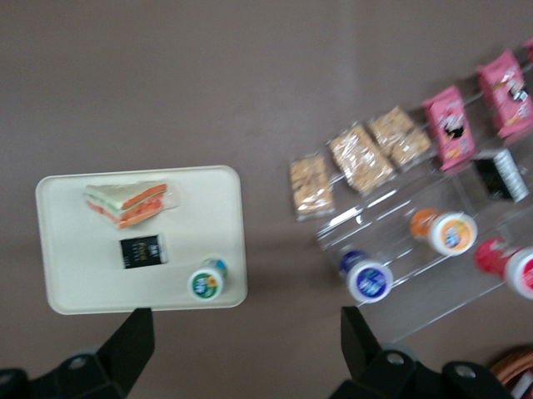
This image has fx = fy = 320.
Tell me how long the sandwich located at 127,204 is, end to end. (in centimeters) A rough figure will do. It's about 13 cm long.
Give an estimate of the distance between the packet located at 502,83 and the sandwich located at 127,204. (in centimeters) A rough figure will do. Best guess: 63 cm.
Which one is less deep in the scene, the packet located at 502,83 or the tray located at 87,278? The nearer one is the packet.
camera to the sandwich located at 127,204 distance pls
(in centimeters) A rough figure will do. Estimated at 51 cm.
